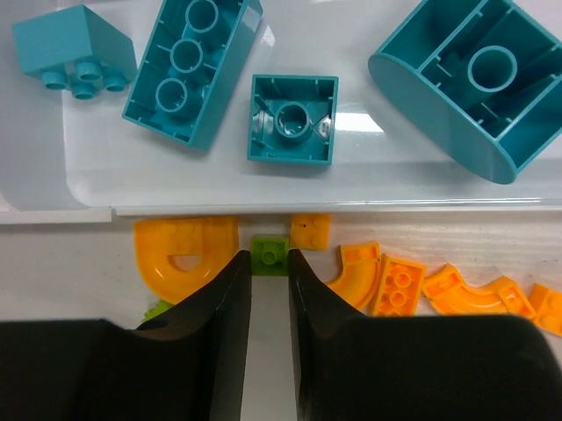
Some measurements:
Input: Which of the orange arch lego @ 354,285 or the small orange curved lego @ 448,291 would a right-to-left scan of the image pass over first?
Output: the small orange curved lego
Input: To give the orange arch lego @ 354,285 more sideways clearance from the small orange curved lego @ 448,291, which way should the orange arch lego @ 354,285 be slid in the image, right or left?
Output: left
